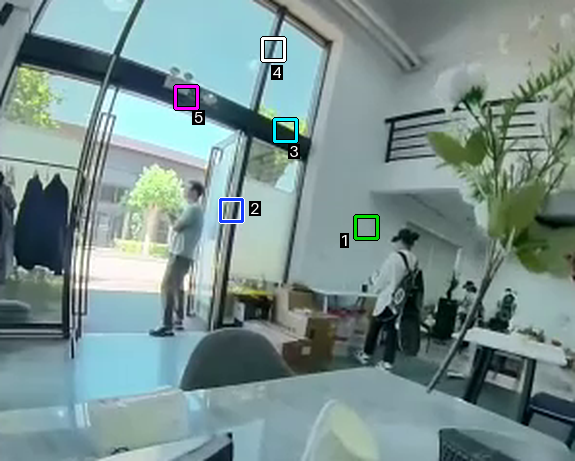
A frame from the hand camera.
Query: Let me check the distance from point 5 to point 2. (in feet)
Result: 4.5
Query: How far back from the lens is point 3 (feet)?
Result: 13.2
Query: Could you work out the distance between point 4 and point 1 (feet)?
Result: 9.7
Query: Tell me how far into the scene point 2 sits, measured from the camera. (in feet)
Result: 11.8
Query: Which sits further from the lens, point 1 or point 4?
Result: point 1
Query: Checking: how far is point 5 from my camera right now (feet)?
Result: 10.6
